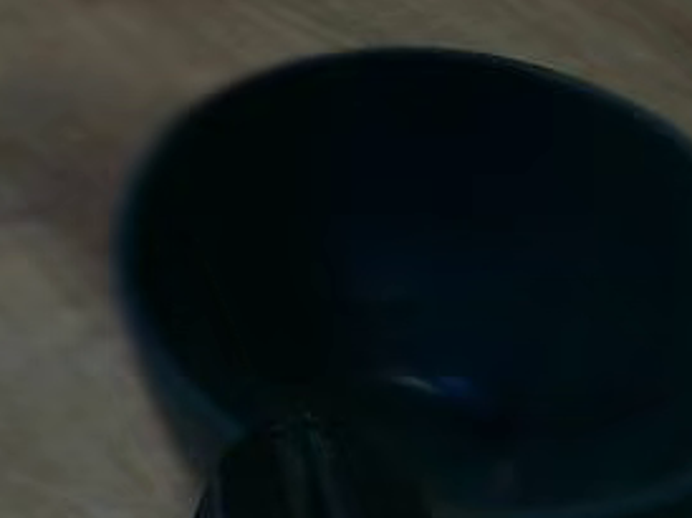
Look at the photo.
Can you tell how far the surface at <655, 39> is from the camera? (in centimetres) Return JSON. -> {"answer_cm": 29.5}
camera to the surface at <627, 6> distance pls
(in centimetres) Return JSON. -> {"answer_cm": 30.7}
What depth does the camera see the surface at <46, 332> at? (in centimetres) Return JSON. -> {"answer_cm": 19.3}
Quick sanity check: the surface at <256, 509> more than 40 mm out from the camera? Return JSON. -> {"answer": true}
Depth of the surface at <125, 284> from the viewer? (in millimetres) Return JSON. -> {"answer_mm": 136}
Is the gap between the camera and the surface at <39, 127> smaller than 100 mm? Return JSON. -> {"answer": false}
